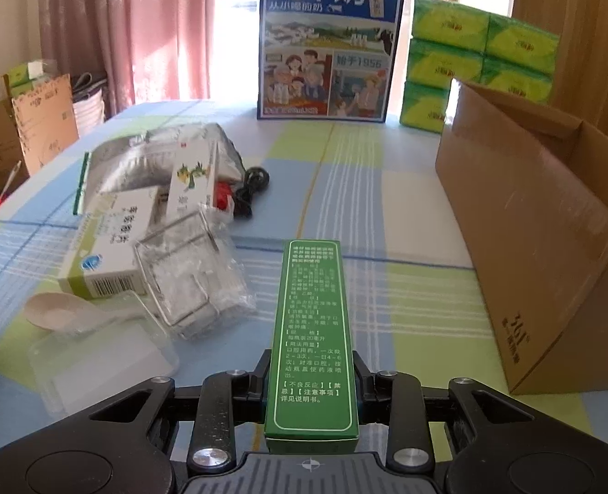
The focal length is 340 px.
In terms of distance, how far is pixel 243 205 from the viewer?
0.32 meters

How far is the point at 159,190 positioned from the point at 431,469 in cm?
32.4

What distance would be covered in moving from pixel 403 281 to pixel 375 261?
0.03m

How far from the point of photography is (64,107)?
101.3cm

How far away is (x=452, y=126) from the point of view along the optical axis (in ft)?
1.18

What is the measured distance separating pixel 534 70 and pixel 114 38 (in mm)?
1578

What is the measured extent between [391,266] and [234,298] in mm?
131

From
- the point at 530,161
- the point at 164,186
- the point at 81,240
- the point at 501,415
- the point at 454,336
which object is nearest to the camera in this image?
the point at 501,415

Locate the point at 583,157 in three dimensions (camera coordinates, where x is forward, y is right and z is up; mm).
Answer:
(342, 379, 133)

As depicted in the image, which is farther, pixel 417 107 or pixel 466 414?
pixel 417 107

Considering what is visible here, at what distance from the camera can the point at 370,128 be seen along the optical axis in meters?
0.55

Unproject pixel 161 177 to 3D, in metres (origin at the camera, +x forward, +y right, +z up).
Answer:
(0.325, -0.145, 0.073)

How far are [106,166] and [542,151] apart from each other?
0.38 meters

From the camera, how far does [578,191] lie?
0.13 meters

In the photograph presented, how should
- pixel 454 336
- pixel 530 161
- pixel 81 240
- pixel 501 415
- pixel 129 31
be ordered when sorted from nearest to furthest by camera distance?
pixel 501 415
pixel 530 161
pixel 454 336
pixel 81 240
pixel 129 31

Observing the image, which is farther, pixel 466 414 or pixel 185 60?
pixel 185 60

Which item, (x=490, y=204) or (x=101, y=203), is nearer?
(x=490, y=204)

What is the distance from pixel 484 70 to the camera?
1.536 ft

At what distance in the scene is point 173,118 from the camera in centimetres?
56.1

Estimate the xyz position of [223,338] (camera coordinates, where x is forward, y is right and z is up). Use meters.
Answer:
(0.210, -0.052, -0.058)

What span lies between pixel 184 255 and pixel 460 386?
0.19 metres

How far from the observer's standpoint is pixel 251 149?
1.462 feet

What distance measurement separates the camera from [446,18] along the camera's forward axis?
445mm
